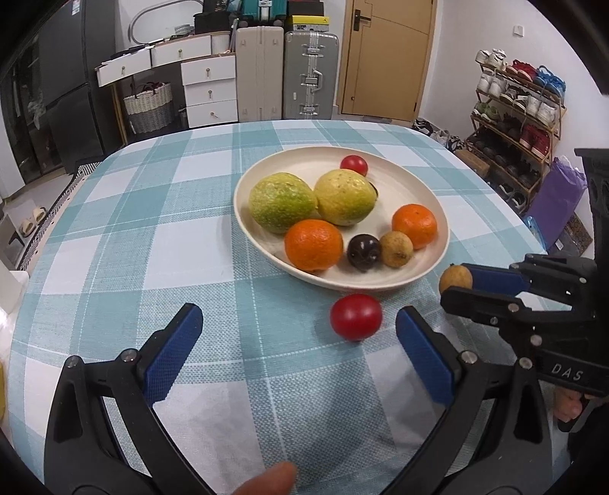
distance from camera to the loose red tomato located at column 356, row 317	14.7 cm
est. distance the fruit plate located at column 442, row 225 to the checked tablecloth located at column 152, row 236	31.8 cm
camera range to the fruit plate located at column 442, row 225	22.1 cm
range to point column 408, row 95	222.5 cm
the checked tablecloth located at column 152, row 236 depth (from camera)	22.4 cm
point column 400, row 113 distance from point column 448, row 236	293.0 cm
